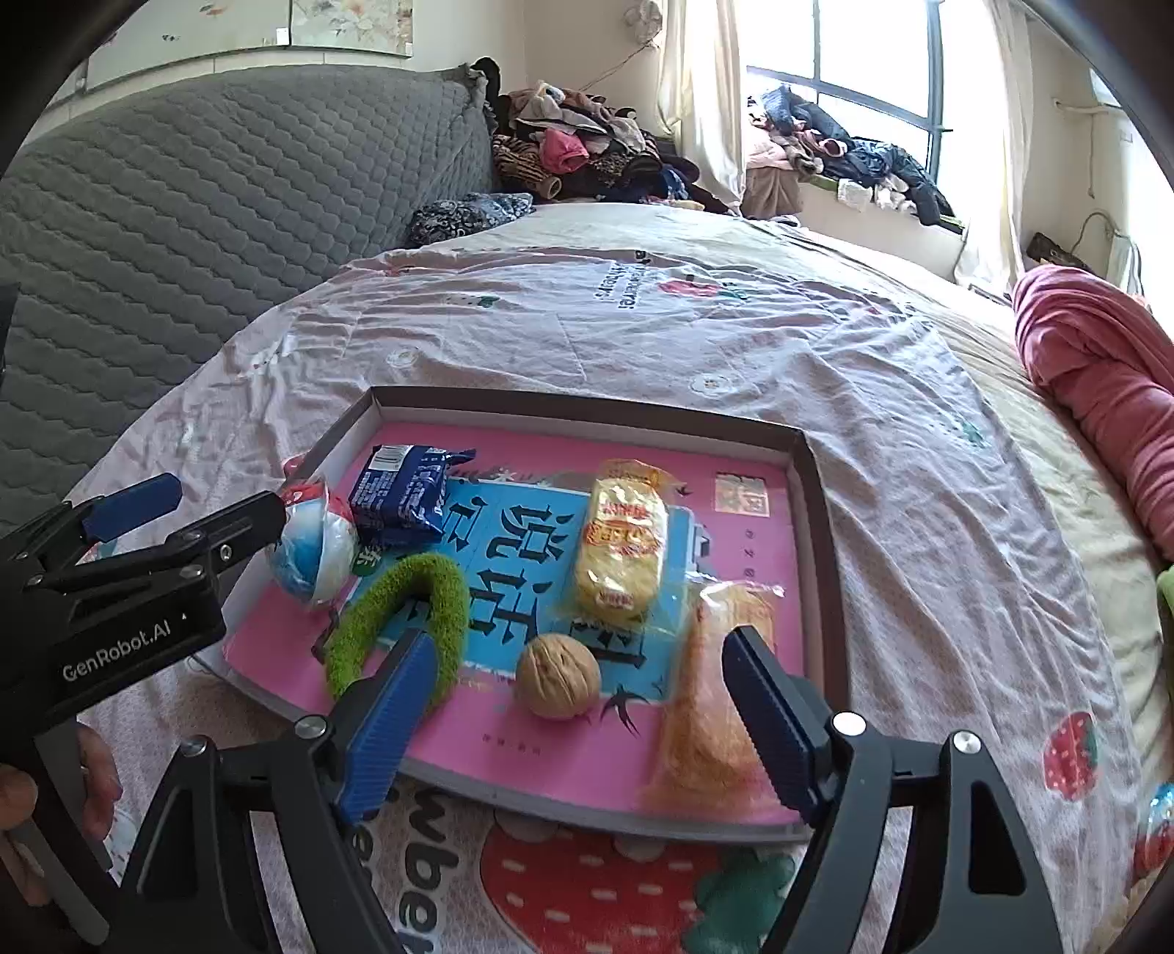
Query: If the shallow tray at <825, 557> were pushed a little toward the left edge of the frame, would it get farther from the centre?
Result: no
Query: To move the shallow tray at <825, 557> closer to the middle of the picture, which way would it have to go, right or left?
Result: left
